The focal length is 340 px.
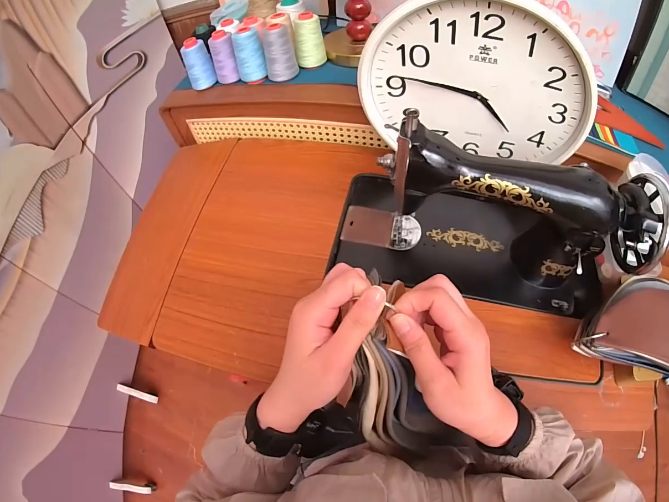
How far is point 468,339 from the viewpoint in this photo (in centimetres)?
21.9

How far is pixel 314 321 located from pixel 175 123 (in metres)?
0.621

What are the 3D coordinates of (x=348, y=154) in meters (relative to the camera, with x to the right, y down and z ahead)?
(0.022, -0.170, 0.583)

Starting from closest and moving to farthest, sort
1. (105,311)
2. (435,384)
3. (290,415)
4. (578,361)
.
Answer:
(435,384), (290,415), (578,361), (105,311)

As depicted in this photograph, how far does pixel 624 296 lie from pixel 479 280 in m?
0.223

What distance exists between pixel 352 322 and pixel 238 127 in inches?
21.21

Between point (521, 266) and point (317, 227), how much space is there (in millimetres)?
314

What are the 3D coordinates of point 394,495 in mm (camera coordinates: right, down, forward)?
(42, 182, 205)

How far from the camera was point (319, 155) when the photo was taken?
58.5 centimetres

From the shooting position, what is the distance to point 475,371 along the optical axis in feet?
0.717

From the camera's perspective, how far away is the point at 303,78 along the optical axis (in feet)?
1.848

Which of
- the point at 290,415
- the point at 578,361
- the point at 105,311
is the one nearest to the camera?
the point at 290,415

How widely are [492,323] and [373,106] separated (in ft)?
1.153

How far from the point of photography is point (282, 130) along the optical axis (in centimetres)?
61.2

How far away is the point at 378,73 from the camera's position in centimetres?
42.0

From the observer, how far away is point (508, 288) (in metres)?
0.473

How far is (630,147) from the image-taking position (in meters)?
0.425

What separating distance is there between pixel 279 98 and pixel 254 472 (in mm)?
571

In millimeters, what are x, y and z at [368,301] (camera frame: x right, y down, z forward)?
(23, 35, 232)

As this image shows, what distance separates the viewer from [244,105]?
1.946 ft

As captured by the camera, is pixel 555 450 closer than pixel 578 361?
Yes

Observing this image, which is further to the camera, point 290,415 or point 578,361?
point 578,361
